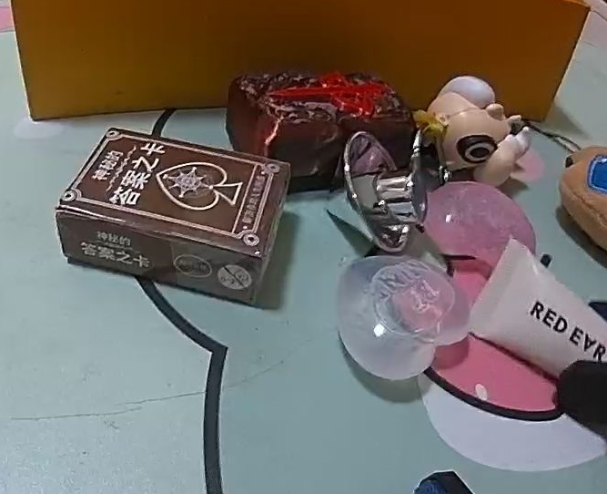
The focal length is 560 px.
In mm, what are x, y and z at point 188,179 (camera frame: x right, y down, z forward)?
(-30, -18, 147)

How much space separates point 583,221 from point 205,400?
0.15 m

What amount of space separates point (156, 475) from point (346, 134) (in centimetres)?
11.3

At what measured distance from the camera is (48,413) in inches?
4.45

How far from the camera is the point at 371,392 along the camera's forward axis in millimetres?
135

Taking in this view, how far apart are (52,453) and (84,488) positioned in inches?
0.44

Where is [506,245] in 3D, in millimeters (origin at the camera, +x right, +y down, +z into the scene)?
(61, -2, 160)

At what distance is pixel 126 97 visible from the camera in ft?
0.64

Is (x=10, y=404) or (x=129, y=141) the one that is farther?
(x=129, y=141)

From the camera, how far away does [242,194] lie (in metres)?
0.15

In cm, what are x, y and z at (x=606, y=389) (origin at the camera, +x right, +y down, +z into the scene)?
(8.2, 3.3, 12.9)

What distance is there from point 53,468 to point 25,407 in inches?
0.67

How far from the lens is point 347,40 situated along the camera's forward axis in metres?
0.20

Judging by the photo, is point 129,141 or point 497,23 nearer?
point 129,141

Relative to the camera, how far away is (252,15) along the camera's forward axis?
0.18m

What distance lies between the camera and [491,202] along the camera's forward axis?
178 millimetres

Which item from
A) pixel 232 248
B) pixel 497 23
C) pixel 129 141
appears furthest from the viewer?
pixel 497 23

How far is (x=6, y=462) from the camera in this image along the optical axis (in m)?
0.10

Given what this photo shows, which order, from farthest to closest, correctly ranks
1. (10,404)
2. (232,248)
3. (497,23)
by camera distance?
(497,23)
(232,248)
(10,404)

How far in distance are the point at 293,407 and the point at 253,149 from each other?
0.08 m

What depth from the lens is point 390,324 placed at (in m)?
0.14

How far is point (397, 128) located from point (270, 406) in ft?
0.32
